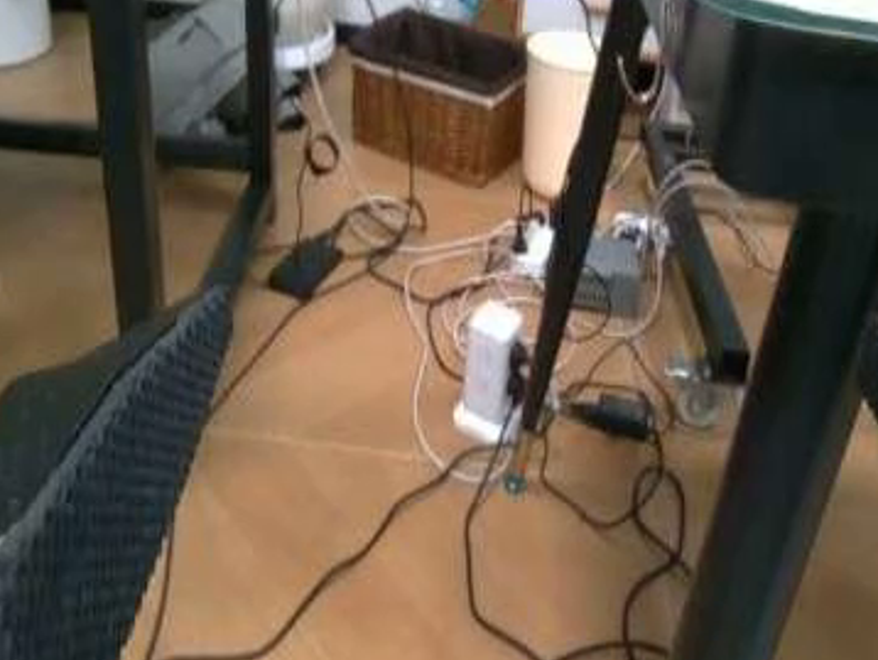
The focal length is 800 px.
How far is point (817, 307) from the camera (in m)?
0.32
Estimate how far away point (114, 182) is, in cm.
94.0
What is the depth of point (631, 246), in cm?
169.6
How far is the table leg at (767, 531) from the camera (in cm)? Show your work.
True span: about 4.6 cm
Opposite edges: (714, 516), (813, 544)
Apparent span = sqrt((813 - 714)^2 + (544 - 516)^2) = 103 px
Distance from the camera = focal length * true span / apparent span = 800 * 4.6 / 103 = 35.7 cm
